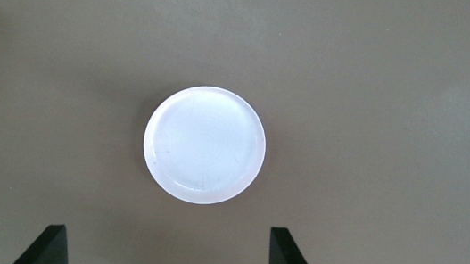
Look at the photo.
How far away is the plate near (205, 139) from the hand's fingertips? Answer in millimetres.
~369 millimetres
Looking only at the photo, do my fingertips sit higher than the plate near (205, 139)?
no
